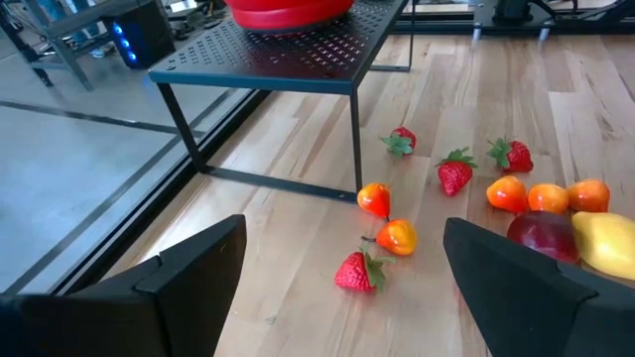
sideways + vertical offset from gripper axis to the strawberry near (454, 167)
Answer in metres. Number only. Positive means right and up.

[0.125, -0.041]

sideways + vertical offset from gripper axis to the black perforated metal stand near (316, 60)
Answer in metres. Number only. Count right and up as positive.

[-0.014, 0.059]

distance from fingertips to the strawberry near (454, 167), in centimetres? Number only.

24.9

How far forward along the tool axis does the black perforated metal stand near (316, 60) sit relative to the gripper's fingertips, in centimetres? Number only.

21.0

